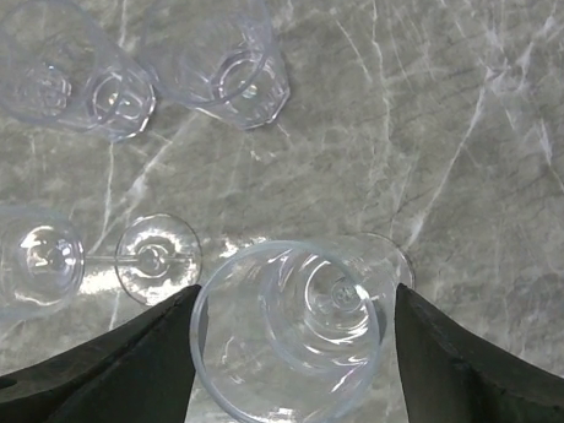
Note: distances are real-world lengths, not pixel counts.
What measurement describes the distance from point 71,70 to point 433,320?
1.335ft

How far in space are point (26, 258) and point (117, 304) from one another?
94 mm

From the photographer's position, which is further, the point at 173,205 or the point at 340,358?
the point at 173,205

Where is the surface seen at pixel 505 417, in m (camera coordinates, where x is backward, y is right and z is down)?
(-0.060, 0.030, 0.027)

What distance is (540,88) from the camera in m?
0.333

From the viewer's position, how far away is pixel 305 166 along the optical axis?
1.209ft

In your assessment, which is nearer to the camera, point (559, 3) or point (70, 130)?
point (559, 3)

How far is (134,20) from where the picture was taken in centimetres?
41.6

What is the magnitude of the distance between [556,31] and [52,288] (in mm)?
439

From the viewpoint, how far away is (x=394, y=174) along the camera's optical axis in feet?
1.155

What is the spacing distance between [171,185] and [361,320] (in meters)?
0.183

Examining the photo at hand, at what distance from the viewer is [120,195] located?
1.325 feet

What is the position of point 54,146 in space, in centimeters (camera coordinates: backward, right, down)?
(-42.3, -19.2, -5.4)

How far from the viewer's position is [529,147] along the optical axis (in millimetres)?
331

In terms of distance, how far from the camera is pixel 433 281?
338mm

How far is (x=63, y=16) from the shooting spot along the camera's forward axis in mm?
431

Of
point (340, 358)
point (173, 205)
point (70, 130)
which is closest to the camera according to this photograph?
point (340, 358)

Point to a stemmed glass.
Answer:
(286, 353)
